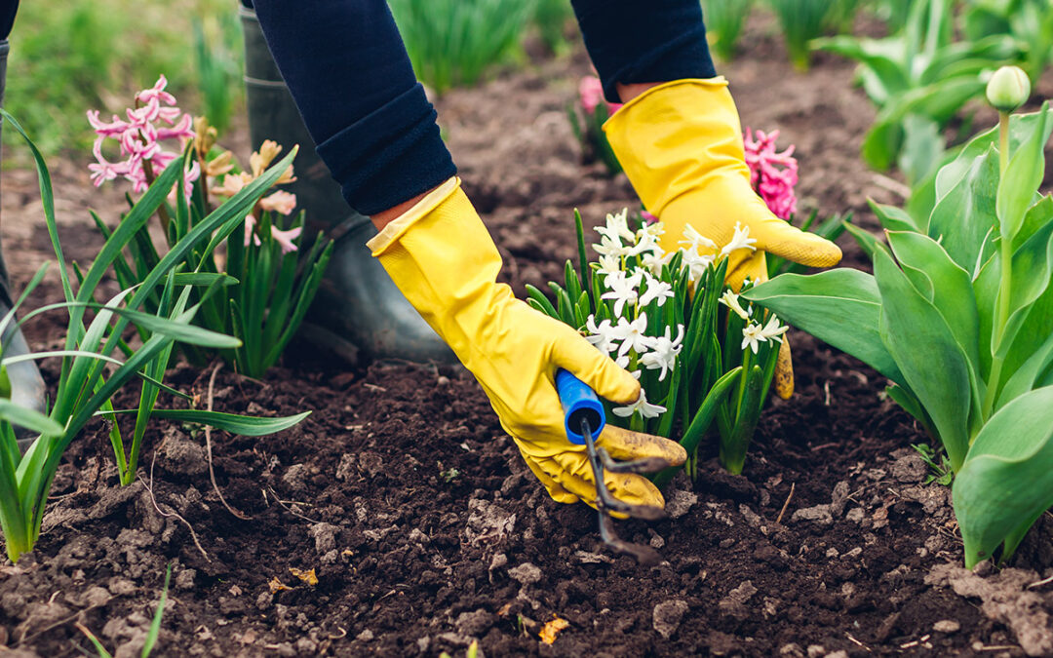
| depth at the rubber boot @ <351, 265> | 1.071m |
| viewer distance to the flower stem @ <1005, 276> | 0.732m |
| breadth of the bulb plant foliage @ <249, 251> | 0.222m |
